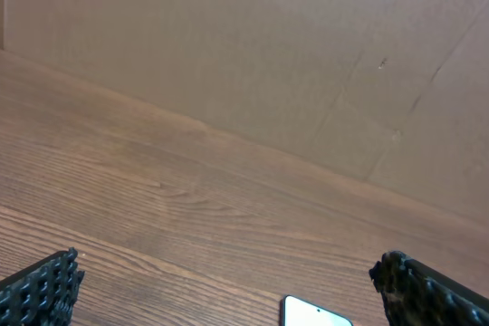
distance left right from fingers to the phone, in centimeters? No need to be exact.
8 centimetres right
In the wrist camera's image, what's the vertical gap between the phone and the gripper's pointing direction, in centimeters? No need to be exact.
19 centimetres down
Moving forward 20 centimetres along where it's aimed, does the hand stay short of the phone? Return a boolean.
False
